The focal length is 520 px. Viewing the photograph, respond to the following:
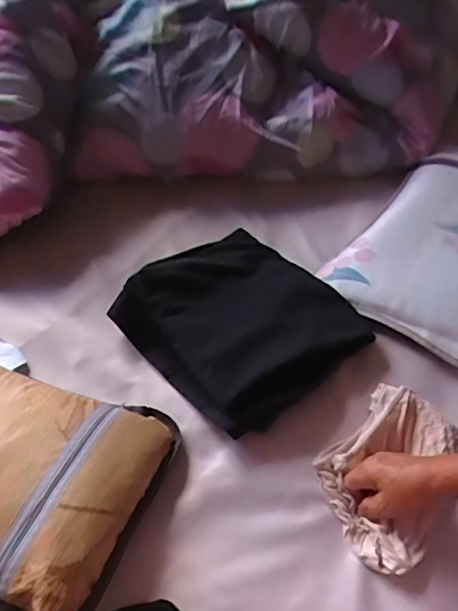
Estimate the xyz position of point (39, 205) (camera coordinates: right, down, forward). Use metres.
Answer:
(-0.289, -0.153, 0.789)

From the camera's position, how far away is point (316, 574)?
517mm

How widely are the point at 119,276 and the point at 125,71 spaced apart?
13.31 inches

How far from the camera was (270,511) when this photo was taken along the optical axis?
0.56m

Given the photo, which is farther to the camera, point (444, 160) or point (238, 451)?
point (444, 160)

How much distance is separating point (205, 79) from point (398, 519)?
29.12 inches

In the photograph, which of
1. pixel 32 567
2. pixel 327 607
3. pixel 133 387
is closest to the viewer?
pixel 32 567

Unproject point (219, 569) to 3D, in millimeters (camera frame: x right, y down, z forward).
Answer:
(-10, 269, 521)

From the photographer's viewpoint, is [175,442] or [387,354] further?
[387,354]

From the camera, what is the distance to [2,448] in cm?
51.0

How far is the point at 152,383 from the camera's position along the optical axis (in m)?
0.67

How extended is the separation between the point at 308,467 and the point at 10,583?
1.052 ft

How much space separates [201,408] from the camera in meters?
0.62

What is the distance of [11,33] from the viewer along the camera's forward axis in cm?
80.6

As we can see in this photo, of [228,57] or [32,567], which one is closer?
[32,567]

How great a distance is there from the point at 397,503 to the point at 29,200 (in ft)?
2.12

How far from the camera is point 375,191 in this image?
3.118 ft

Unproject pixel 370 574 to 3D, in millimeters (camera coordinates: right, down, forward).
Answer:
(143, 271, 516)

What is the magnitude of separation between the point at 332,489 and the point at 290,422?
0.09 metres

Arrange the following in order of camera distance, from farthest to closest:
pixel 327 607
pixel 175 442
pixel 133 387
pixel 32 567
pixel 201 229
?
pixel 201 229, pixel 133 387, pixel 175 442, pixel 327 607, pixel 32 567

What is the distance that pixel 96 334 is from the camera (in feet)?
2.34

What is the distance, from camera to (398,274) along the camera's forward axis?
0.75 m

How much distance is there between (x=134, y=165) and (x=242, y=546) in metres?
0.65
